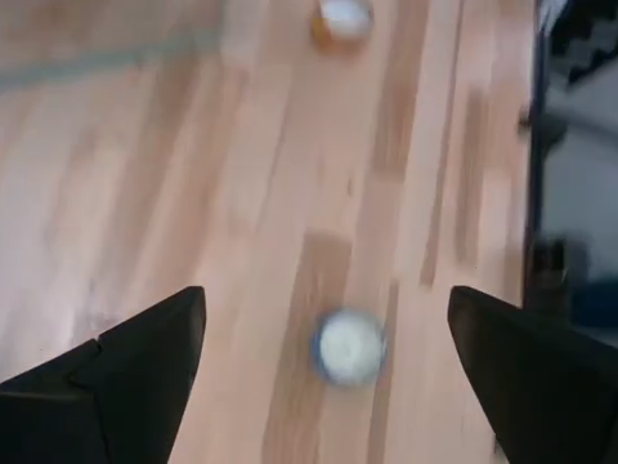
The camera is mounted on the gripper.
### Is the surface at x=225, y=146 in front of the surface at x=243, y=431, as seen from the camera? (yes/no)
no

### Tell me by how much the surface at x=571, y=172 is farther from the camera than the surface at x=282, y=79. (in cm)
120.6 centimeters

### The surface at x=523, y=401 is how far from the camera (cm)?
8.0 centimeters

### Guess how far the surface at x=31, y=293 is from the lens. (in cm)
31.4 centimeters

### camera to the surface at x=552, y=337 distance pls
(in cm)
7.6 centimeters

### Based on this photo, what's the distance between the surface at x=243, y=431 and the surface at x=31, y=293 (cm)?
19.8 centimeters

